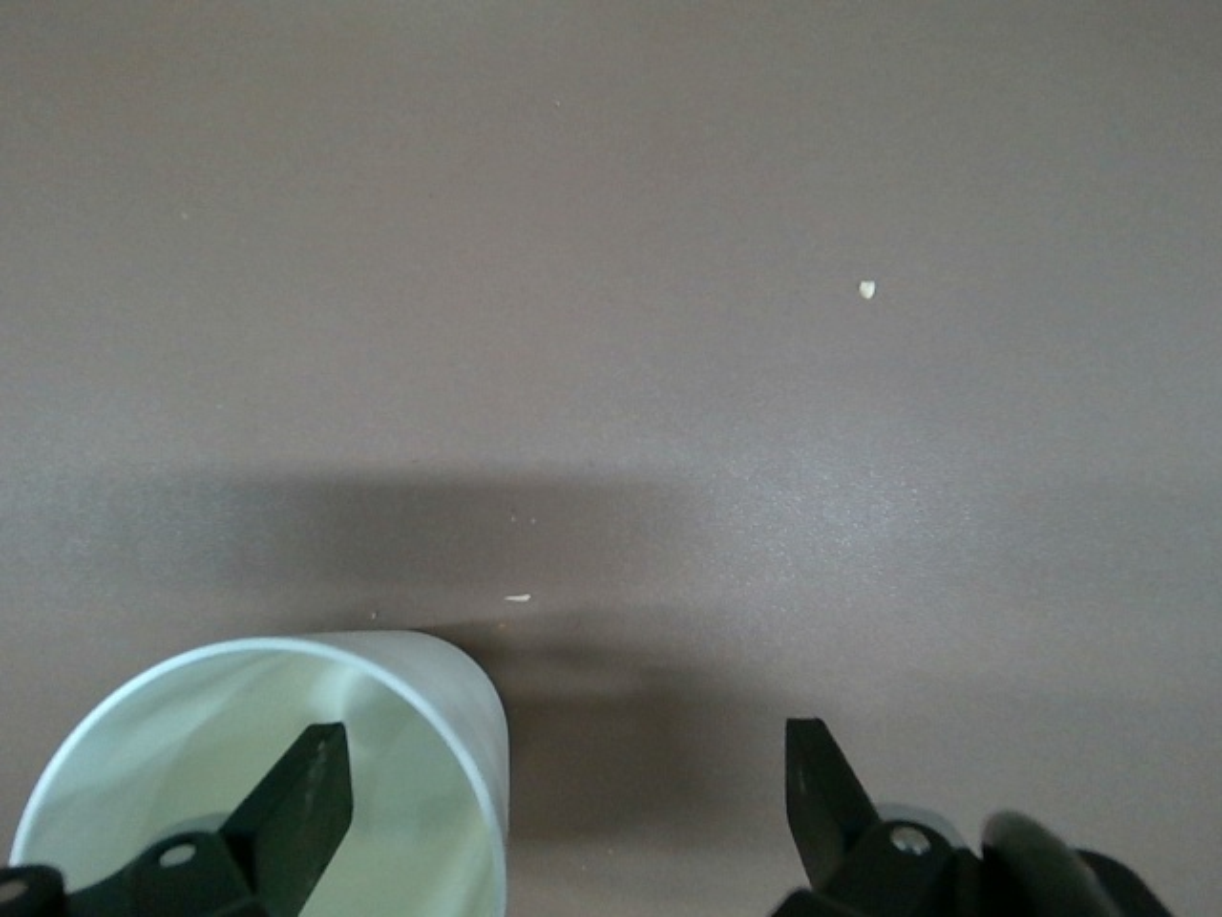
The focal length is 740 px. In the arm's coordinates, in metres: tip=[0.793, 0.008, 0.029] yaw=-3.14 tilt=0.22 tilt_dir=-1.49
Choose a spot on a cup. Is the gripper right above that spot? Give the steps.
Cup: at (144, 772)
Going straight down, the gripper lands at: (575, 702)
Gap right in the image ≈ -0.078 m
Gap up in the image ≈ -0.001 m
Image right, in the arm's axes = (cos(yaw), sin(yaw)) = (cos(-3.14), sin(-3.14)) = (-1.000, -0.002)
Image up, in the arm's axes = (-sin(yaw), cos(yaw)) = (0.002, -1.000)
Move = gap right × image right + gap up × image up = -0.078 × (-1.000, -0.002) + (-0.001) × (0.002, -1.000) = (0.078, 0.001) m
New position = tip + move = (0.793, 0.008) + (0.078, 0.001) = (0.871, 0.009) m
Distance to move = √(0.078² + 0.001²) = 0.078 m
Lined up (within 0.02 m)? 0.078 ≥ 0.02, so no
